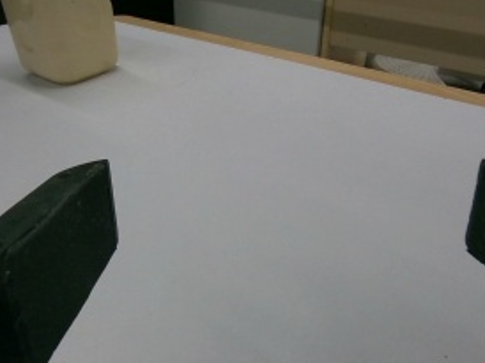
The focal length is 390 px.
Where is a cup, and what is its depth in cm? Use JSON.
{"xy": [57, 18], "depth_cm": 35.5}
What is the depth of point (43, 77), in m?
0.394
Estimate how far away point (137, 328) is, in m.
0.166
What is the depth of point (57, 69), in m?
0.380
